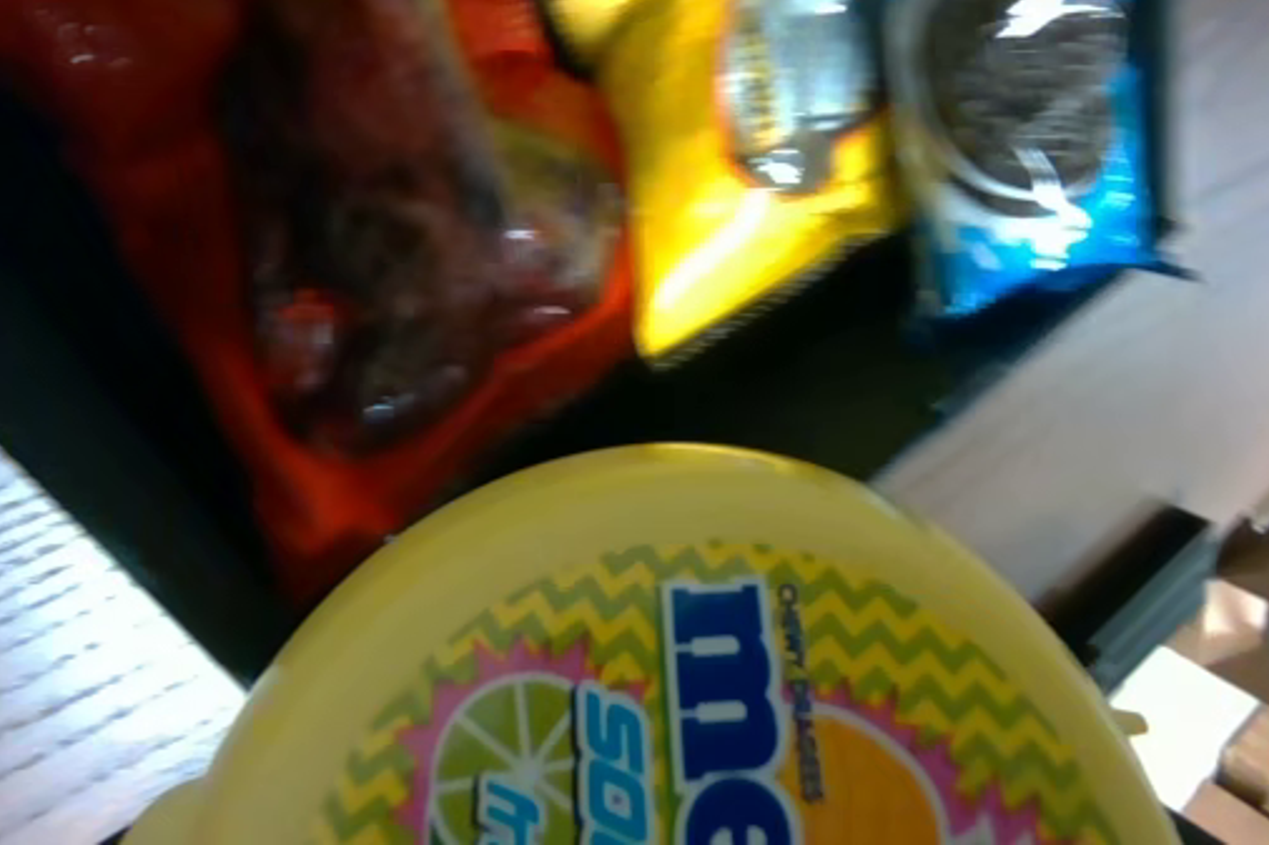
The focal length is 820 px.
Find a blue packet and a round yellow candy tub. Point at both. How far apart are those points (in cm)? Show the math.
Blue packet: at (1014, 78), depth ~ 13.4 cm
Round yellow candy tub: at (668, 648), depth ~ 6.7 cm
Gap in the image plane ~ 9.3 cm
Depth gap = 13.4 - 6.7 = 6.7 cm
Straight-line distance = sqrt(gap in the image plane**2 + depth gap**2) = sqrt(9.3**2 + 6.7**2) = 11.5 cm
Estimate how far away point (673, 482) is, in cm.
7.4
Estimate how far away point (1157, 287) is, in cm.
33.7
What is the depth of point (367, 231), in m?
0.122
